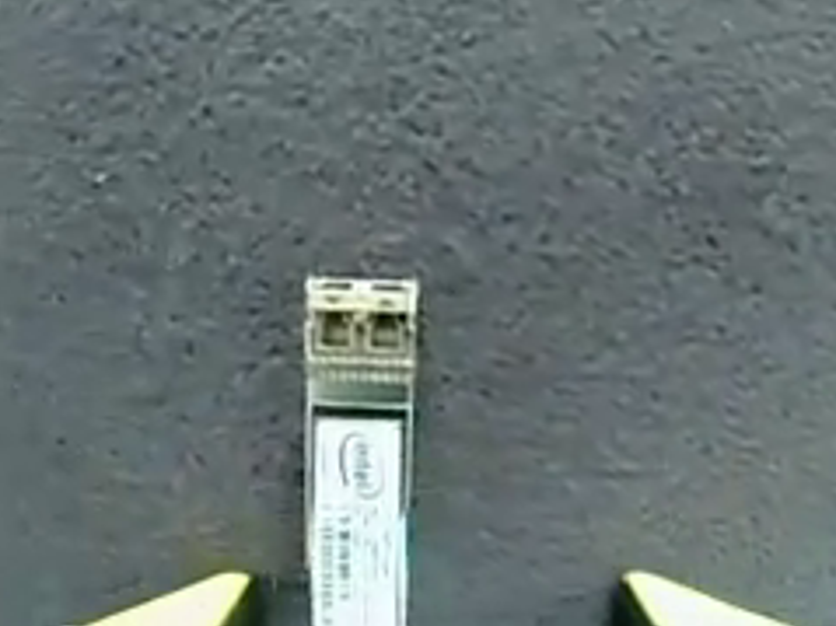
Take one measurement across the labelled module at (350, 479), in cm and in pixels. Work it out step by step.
Real span ~ 1.3 cm
Edge pixels: (306, 479), (411, 479)
Span in pixels = 411 - 306 = 105 px
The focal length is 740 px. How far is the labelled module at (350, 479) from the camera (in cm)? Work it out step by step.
Depth = focal length * real span / span in pixels = 740 * 1.3 / 105 = 9.2 cm
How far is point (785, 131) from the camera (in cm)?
9.6
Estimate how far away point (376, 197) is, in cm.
9.5
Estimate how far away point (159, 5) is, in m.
0.093
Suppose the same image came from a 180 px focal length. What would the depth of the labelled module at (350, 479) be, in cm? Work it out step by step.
Depth = focal length * real span / span in pixels = 180 * 1.3 / 105 = 2.2 cm
